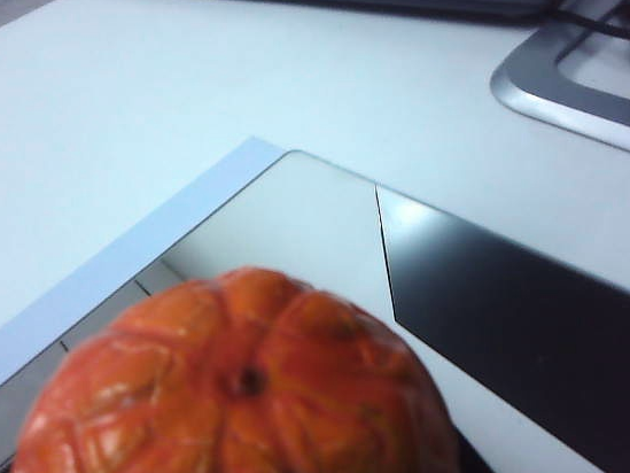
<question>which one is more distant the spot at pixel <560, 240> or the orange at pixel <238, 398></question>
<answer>The spot at pixel <560, 240> is the farther one.</answer>
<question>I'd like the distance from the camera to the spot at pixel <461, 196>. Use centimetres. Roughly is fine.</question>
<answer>Roughly 18 centimetres.</answer>
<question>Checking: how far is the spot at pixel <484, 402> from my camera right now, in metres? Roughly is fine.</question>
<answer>The spot at pixel <484, 402> sits about 0.13 metres away.</answer>
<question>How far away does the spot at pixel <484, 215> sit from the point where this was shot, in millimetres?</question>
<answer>It's roughly 177 millimetres from the lens.</answer>
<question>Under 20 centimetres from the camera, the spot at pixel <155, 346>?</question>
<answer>Yes</answer>
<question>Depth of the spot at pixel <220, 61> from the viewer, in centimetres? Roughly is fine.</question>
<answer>Around 29 centimetres.</answer>
